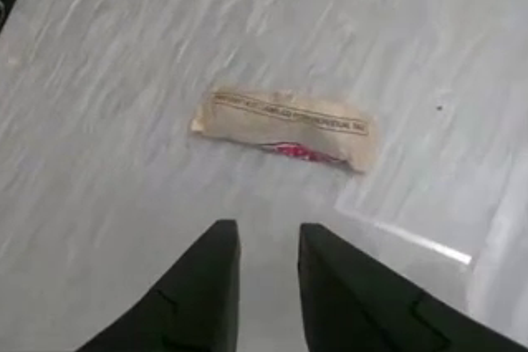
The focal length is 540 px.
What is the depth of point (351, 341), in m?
0.077
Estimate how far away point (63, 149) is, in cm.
24.3
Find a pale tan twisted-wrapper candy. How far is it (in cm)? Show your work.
Location: (259, 118)
Opposite edges: (202, 103), (375, 143)
Size in pixels = √((375 − 202)² + (143 − 103)²) = 178 px
Actual size ≈ 7.0 cm
Depth = focal length × actual size / size in pixels = 540 × 7.0 / 178 = 21.2 cm
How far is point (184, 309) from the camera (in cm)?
6.8
